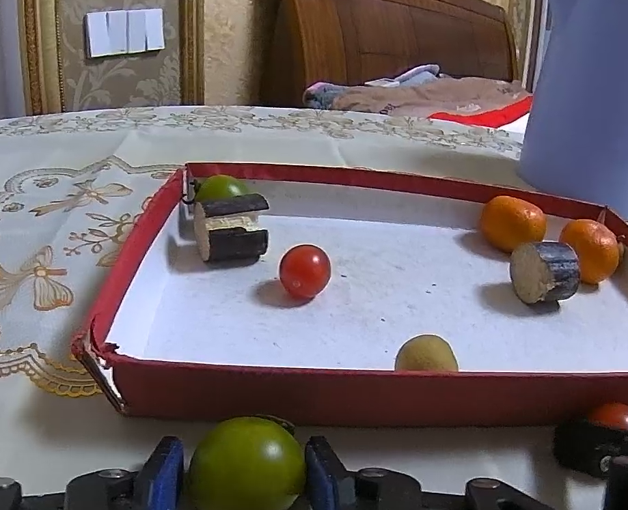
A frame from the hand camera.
**Question:** Work out how far the red tray at pixel (440, 396) is from the camera's viewpoint.
Options: 17.1 cm | 25.6 cm | 11.4 cm
**Answer:** 17.1 cm

**Question:** Tell me how far it is between the spot at pixel (152, 363) and the red tray at pixel (440, 396).
Options: 9.8 cm | 21.1 cm
**Answer:** 9.8 cm

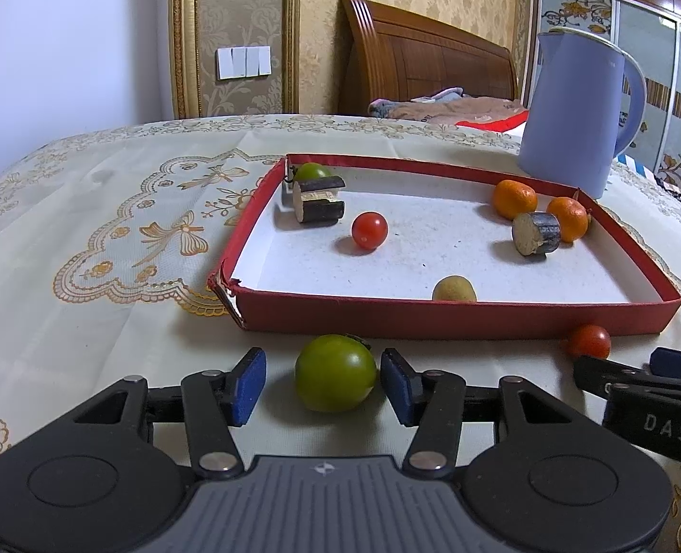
**Question:** Work out how far the red tray at pixel (452, 318) is from the camera's viewpoint.
Options: 17.2 cm | 30.3 cm
**Answer:** 17.2 cm

**Question:** Tell me how far it is between the red tray at pixel (452, 318) and the spot at pixel (457, 264).
Options: 86.0 cm | 18.8 cm | 40.2 cm | 8.8 cm
**Answer:** 8.8 cm

